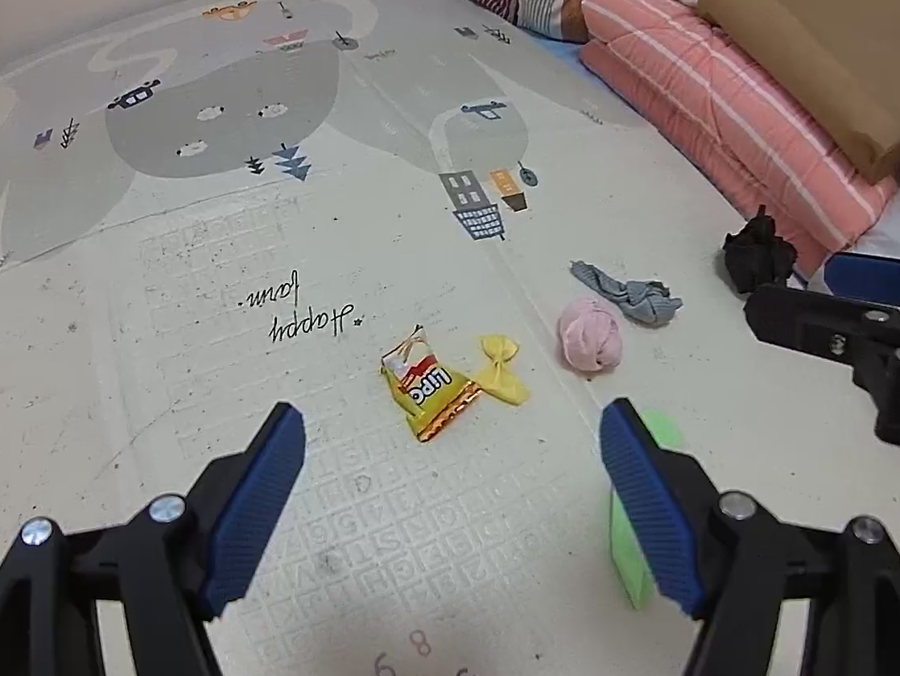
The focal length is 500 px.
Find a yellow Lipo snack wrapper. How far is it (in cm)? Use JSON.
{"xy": [432, 393], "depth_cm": 39.3}
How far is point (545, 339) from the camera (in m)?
0.462
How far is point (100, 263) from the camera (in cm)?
41.6
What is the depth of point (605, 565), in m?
0.338
